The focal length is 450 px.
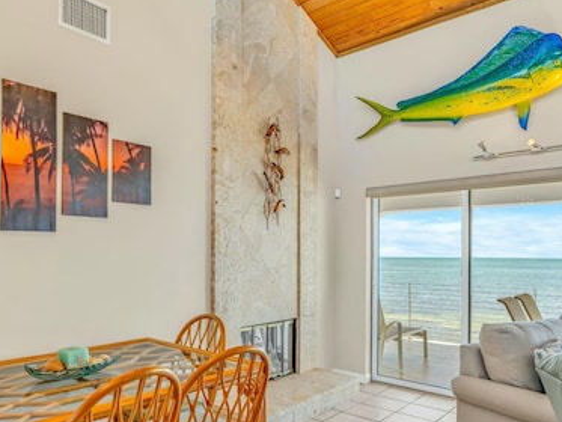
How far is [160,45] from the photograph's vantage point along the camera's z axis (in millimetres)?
3144

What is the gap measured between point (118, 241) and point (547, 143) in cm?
343

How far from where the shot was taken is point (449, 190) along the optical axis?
436 cm

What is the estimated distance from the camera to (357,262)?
4.75m

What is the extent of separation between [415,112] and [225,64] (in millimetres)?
1916

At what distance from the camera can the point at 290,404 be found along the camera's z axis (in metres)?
3.42

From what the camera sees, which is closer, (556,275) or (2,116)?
(2,116)

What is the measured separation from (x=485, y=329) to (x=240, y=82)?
8.45 ft

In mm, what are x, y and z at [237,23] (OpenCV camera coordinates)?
(-389, -1546, 3803)

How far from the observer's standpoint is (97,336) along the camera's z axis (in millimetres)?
2592

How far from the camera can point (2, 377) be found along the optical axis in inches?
71.5

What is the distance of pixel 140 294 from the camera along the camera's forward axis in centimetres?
289

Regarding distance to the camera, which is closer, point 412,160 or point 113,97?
point 113,97

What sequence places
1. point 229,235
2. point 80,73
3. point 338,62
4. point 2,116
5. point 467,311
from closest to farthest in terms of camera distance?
point 2,116, point 80,73, point 229,235, point 467,311, point 338,62

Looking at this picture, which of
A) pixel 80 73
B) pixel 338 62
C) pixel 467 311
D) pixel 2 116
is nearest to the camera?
pixel 2 116

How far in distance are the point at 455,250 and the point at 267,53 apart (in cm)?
251

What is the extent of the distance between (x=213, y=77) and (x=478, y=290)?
2988mm

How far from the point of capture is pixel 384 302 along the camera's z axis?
4.74 m

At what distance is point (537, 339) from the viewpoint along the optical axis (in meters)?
2.55

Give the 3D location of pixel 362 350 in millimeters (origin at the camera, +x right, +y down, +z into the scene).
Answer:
(806, 1440, 4648)

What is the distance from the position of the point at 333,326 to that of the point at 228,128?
8.02ft

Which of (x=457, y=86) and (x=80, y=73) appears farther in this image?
(x=457, y=86)

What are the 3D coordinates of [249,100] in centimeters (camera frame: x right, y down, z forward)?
(-30, -95, 393)
